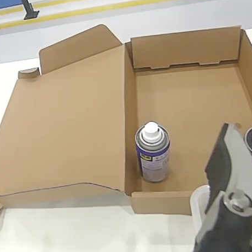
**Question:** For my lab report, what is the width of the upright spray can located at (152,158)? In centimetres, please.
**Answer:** 4 centimetres

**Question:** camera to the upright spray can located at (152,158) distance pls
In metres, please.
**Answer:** 0.33 metres

